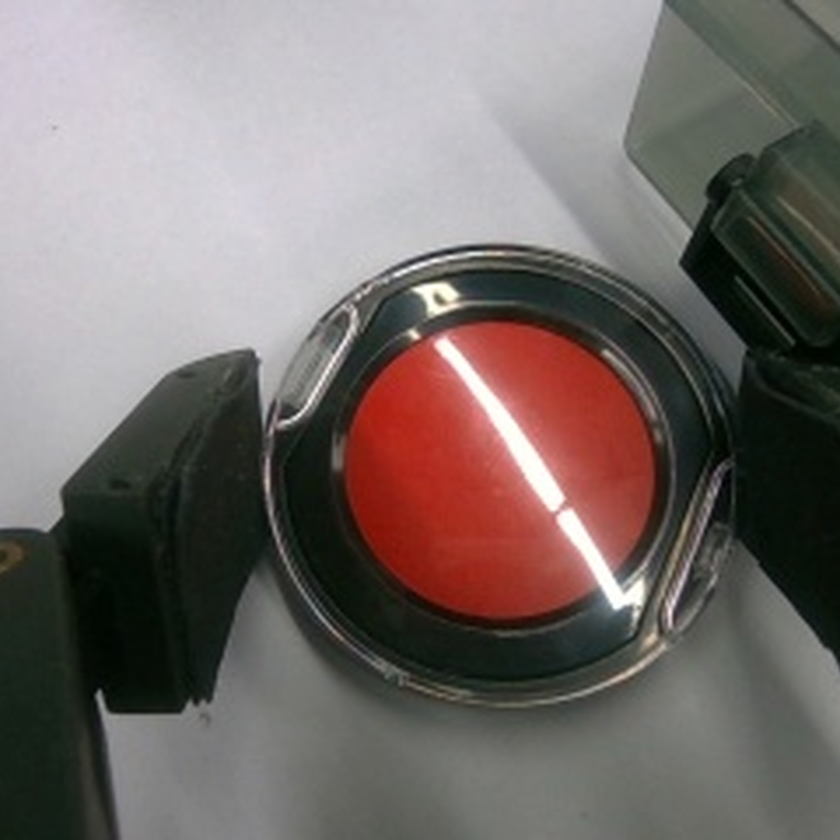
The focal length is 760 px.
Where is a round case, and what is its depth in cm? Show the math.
Position in the image: (498, 467)
Opposite edges: (498, 246), (498, 701)
Size in pixels = 701 − 246 = 455 px
Physical size ≈ 5.9 cm
Distance = focal length × physical size ÷ size in pixels = 760 × 5.9 ÷ 455 = 9.9 cm
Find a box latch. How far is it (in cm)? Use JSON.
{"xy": [796, 236], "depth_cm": 8.4}
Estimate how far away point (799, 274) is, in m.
0.09
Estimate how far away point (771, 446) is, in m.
0.08
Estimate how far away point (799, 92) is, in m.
0.08
